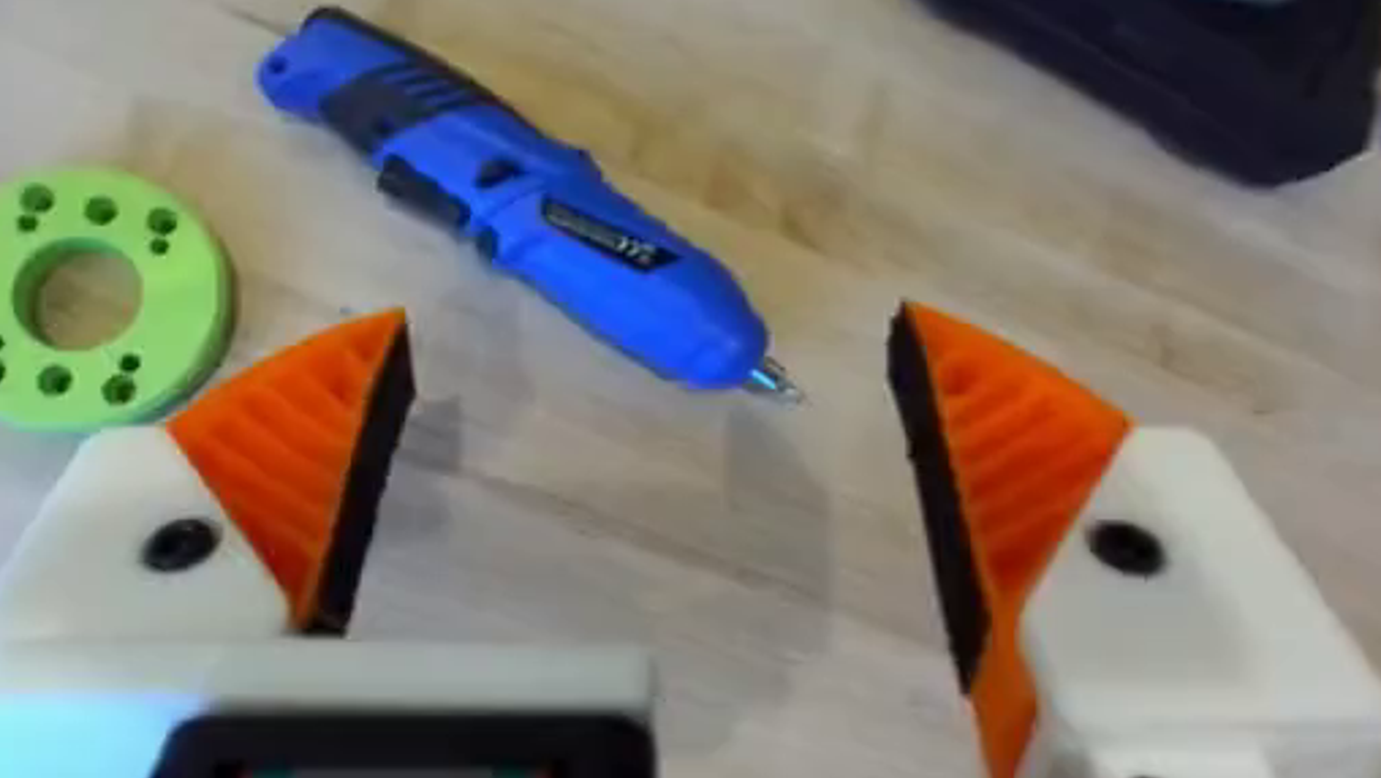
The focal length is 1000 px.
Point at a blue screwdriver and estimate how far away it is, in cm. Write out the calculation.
Position in the image: (520, 202)
Edge pixels: (286, 38), (783, 375)
Apparent size = sqrt((783 - 286)**2 + (375 - 38)**2) = 600 px
True size ~ 22.0 cm
Distance from the camera = focal length * true size / apparent size = 1000 * 22.0 / 600 = 36.7 cm
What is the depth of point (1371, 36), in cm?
44.3
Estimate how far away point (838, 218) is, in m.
0.423
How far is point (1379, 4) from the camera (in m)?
0.450
